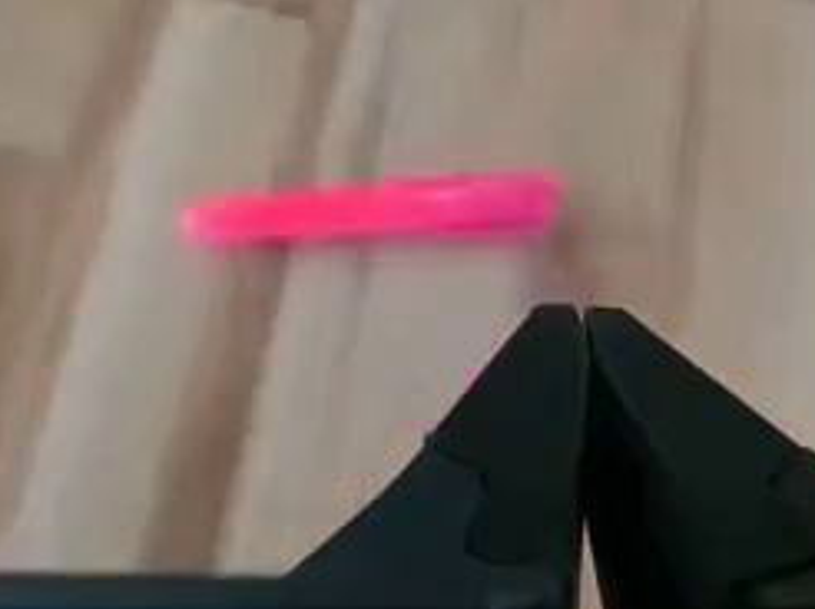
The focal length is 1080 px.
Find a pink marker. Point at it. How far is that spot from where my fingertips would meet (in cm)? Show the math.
Where the fingertips would meet: pixel (597, 366), depth ≈ 11.0 cm
Pink marker: pixel (472, 203), depth ≈ 25.5 cm
Forward = object depth − fingertip depth = 25.5 − 11.0 = 14.5 cm
Right of the fingertips ≈ -1.6 cm
Down from the fingertips ≈ -1.3 cm
Distance = √(forward² + right² + down²) = √(14.5² + (-1.6)² + (-1.3)²) = 14.6 cm
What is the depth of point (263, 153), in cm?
25.9
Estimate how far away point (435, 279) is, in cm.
25.5
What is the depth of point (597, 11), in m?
0.289
